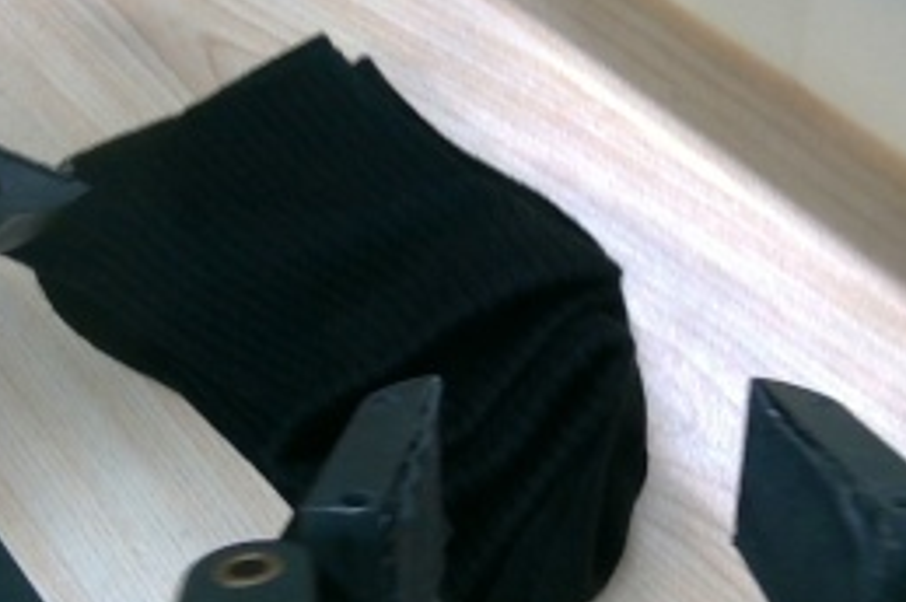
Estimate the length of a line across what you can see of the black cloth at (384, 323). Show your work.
Actual span ≈ 14.1 cm
Edge pixels: (141, 131), (627, 515)
Span in the image = √((627 − 141)² + (515 − 131)²) = 619 px
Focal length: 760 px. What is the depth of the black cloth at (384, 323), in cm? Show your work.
Depth = focal length × actual span ÷ span in the image = 760 × 14.1 ÷ 619 = 17.3 cm
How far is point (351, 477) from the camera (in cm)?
7.2
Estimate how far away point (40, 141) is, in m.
0.218
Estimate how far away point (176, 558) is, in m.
0.175
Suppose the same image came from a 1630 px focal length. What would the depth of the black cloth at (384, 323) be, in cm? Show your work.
Depth = focal length × actual span ÷ span in the image = 1630 × 14.1 ÷ 619 = 37.1 cm
